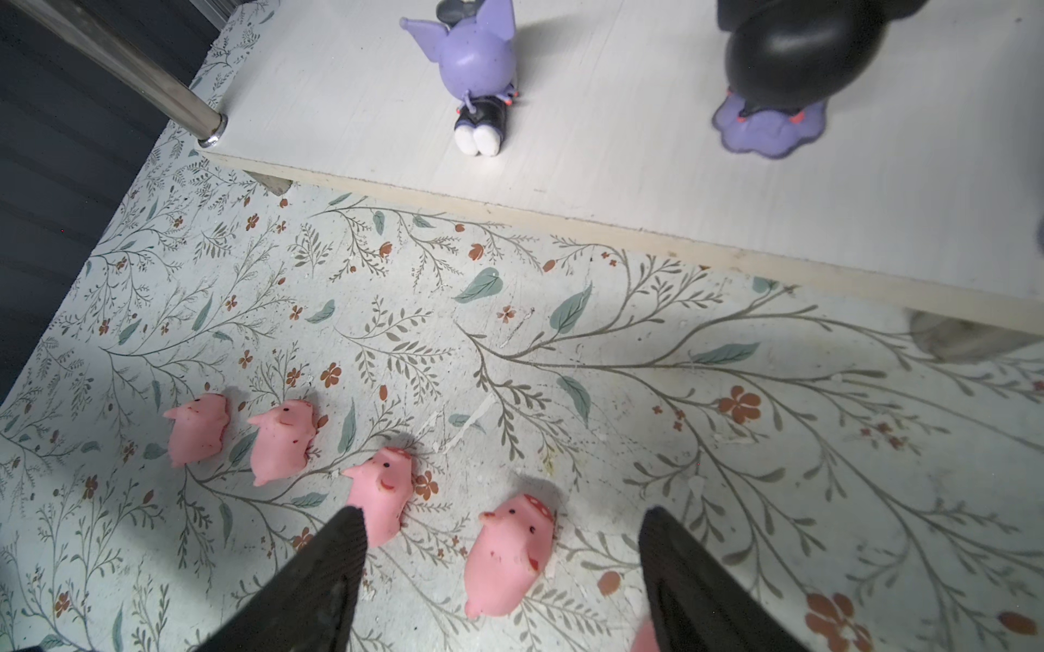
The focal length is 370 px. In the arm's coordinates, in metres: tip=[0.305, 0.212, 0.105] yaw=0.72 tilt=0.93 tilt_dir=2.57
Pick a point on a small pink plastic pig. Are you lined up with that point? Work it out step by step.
Small pink plastic pig: pixel (509, 555)
Where the gripper would land, going straight down: (568, 508)
Gap right in the image ≈ -0.022 m
Gap up in the image ≈ -0.016 m
Image right, in the arm's axes = (cos(yaw), sin(yaw)) = (cos(0.72), sin(0.72)) = (0.752, 0.659)
Image up, in the arm's axes = (-sin(yaw), cos(yaw)) = (-0.659, 0.752)
Move = gap right · image right + gap up · image up = -0.022 · (0.752, 0.659) + (-0.016) · (-0.659, 0.752) = (-0.006, -0.027) m
Target = tip + move = (0.305, 0.212) + (-0.006, -0.027) = (0.299, 0.185) m
Distance to move = √((-0.006)² + (-0.027)²) = 0.028 m
Lined up (within 0.02 m)? 0.028 ≥ 0.02, so no
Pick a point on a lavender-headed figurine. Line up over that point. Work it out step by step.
Lavender-headed figurine: pixel (465, 44)
Where the gripper would land, going straight down: (568, 508)
Gap right in the image ≈ -0.010 m
Gap up in the image ≈ 0.169 m
Image right, in the arm's axes = (cos(yaw), sin(yaw)) = (cos(0.72), sin(0.72)) = (0.752, 0.659)
Image up, in the arm's axes = (-sin(yaw), cos(yaw)) = (-0.659, 0.752)
Move = gap right · image right + gap up · image up = -0.010 · (0.752, 0.659) + 0.169 · (-0.659, 0.752) = (-0.119, 0.120) m
Target = tip + move = (0.305, 0.212) + (-0.119, 0.120) = (0.186, 0.332) m
Distance to move = √((-0.119)² + 0.120²) = 0.169 m
Already lined up (within 0.02 m)? 0.169 ≥ 0.02, so no
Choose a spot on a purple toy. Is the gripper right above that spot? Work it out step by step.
Purple toy: pixel (766, 132)
Where the gripper would land, going straight down: (568, 508)
Gap right in the image ≈ 0.091 m
Gap up in the image ≈ 0.110 m
Image right, in the arm's axes = (cos(yaw), sin(yaw)) = (cos(0.72), sin(0.72)) = (0.752, 0.659)
Image up, in the arm's axes = (-sin(yaw), cos(yaw)) = (-0.659, 0.752)
Move = gap right · image right + gap up · image up = 0.091 · (0.752, 0.659) + 0.110 · (-0.659, 0.752) = (-0.004, 0.143) m
Target = tip + move = (0.305, 0.212) + (-0.004, 0.143) = (0.301, 0.355) m
Distance to move = √((-0.004)² + 0.143²) = 0.143 m
Lined up (within 0.02 m)? 0.143 ≥ 0.02, so no
